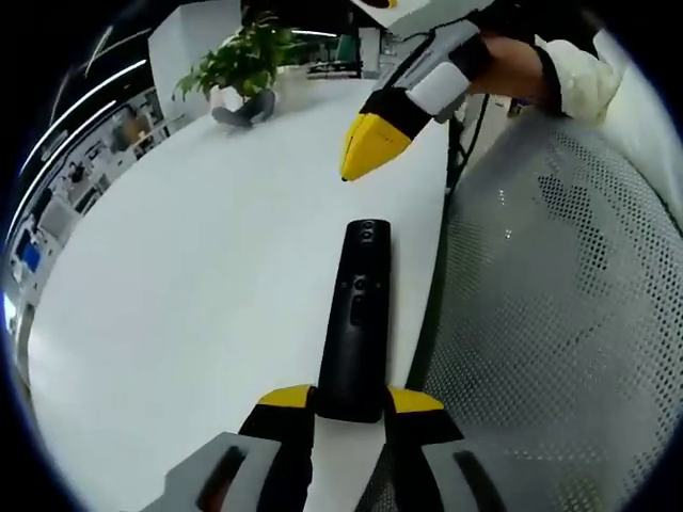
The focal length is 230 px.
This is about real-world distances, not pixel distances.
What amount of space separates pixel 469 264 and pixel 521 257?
45 millimetres

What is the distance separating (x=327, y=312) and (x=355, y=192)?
0.142m

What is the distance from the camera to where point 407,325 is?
0.148 m

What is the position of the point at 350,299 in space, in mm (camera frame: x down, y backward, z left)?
(15, -126, 1)

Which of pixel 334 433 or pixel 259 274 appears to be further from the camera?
pixel 259 274

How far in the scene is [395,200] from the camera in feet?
0.748

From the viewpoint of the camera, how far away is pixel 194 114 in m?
1.658

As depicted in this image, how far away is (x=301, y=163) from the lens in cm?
28.1

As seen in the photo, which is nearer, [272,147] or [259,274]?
[259,274]

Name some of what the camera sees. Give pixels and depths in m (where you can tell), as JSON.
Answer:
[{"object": "white table", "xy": [192, 267], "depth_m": 0.182}, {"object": "potted plant", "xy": [245, 59]}, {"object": "grey mesh chair", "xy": [555, 320]}, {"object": "long black remote", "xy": [358, 315], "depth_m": 0.120}]

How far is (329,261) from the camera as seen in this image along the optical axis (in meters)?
0.181

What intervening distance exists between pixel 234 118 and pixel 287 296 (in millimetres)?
487

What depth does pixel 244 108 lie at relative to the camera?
439mm

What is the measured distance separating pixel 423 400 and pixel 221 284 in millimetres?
174

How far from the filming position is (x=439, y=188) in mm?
241

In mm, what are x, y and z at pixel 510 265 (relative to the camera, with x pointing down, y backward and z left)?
(-5, -125, -106)

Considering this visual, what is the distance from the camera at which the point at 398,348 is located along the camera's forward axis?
13.9 cm

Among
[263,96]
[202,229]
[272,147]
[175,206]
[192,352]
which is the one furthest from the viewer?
[263,96]
